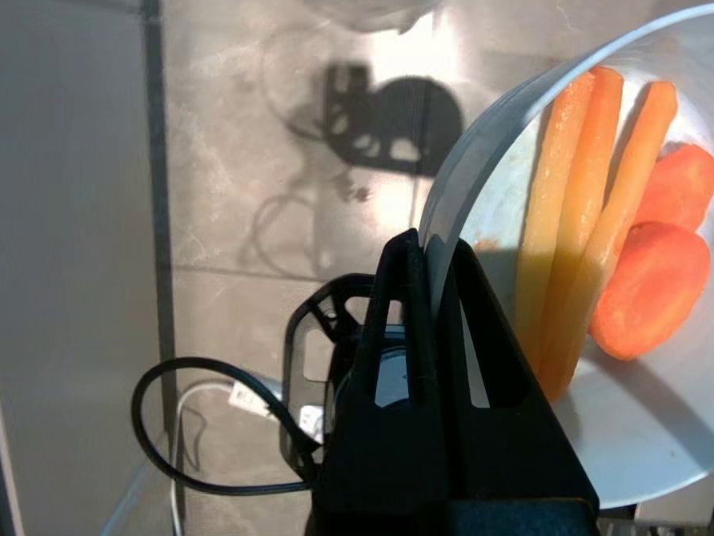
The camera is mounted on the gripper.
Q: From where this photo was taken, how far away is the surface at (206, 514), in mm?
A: 1041
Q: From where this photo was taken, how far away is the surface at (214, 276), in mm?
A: 850
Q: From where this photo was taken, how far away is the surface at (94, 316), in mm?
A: 583
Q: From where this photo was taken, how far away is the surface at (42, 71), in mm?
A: 440
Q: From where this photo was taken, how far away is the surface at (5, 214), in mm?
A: 418
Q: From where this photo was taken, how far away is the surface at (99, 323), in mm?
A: 597
